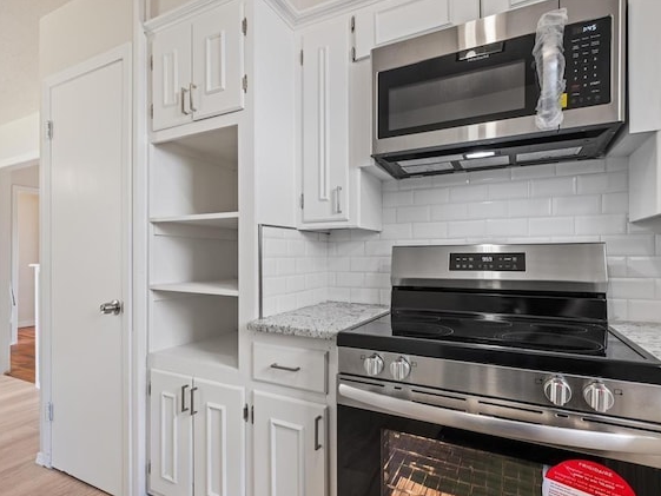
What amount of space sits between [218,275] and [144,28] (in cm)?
129

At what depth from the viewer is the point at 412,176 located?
1.77 metres

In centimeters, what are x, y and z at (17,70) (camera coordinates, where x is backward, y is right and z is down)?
(-264, -227, -129)

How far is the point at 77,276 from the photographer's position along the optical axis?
6.30ft

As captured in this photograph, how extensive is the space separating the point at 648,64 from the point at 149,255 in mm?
2005

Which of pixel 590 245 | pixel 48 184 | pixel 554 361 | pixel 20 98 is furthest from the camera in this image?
pixel 20 98

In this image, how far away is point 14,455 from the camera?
2169 mm

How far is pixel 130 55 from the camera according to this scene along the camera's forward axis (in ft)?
5.76

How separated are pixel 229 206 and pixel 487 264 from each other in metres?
1.46

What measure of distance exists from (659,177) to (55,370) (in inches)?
109

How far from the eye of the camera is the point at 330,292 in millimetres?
1976

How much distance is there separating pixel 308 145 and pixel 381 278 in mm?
729

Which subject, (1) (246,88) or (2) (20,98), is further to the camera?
(2) (20,98)

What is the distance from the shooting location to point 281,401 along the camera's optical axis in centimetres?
138

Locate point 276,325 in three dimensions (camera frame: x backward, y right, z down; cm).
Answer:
(-137, -20, 28)

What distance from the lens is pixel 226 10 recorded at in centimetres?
154

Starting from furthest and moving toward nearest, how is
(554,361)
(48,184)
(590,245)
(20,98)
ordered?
(20,98)
(48,184)
(590,245)
(554,361)

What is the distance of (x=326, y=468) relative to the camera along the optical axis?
4.24 ft

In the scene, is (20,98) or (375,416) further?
(20,98)

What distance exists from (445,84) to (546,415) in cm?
109

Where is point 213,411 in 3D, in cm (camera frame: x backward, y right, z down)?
(-153, -48, 67)

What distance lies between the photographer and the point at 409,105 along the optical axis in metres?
1.44

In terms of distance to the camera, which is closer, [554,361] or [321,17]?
[554,361]
